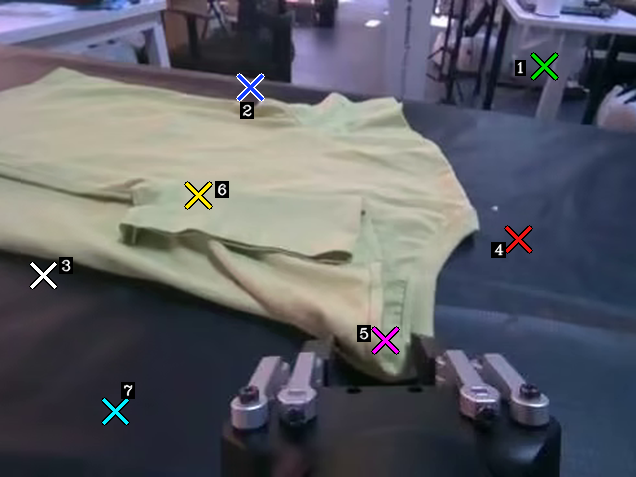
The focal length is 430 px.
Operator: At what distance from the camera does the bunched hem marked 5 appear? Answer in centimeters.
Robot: Approximately 24.4 centimetres
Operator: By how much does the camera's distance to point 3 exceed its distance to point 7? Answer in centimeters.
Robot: Approximately 8.1 centimetres
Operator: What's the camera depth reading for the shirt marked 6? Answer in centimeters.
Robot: Approximately 34.4 centimetres
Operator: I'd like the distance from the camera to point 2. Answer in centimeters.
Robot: Approximately 60.2 centimetres
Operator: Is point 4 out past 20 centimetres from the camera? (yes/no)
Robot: Yes
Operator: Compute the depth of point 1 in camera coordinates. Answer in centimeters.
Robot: Approximately 307.6 centimetres
